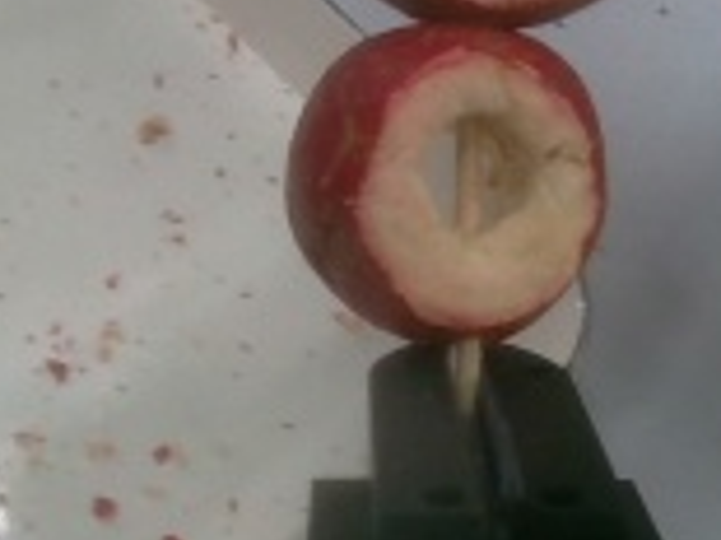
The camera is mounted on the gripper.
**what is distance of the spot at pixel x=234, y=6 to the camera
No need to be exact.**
8 in

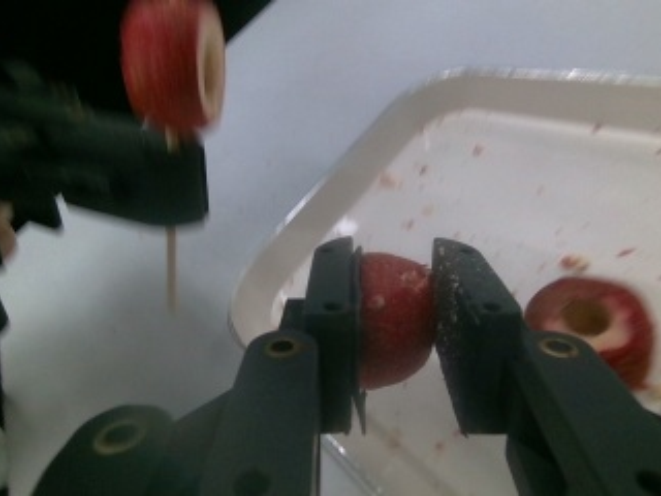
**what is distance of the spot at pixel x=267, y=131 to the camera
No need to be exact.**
12 in

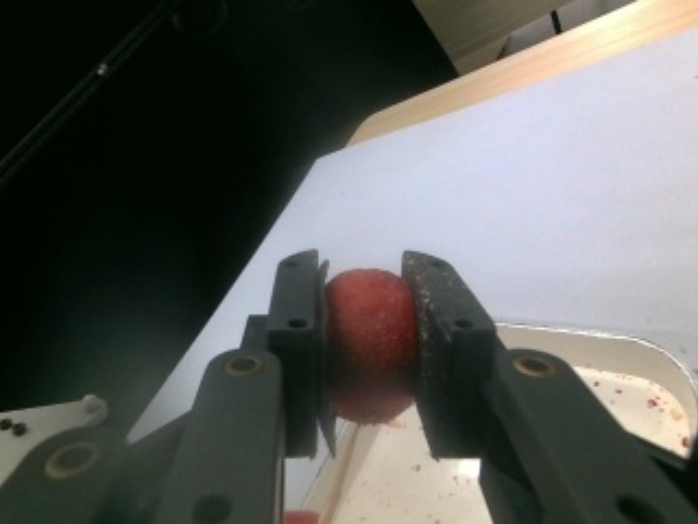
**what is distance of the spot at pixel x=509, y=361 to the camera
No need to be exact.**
3 in

